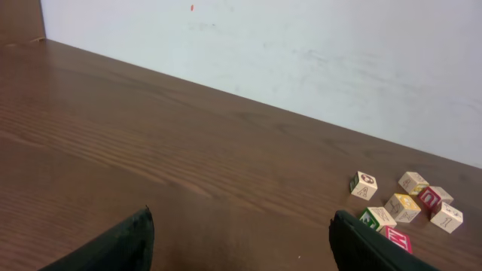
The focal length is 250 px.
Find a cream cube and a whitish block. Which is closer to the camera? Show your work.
Cream cube: at (412, 181), depth ≈ 43.5 cm
Whitish block: at (447, 217), depth ≈ 37.2 cm
Compare the depths: 37.2 < 43.5
Closer to the camera: whitish block
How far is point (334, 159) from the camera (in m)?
0.476
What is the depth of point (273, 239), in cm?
29.1
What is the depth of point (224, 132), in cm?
45.5
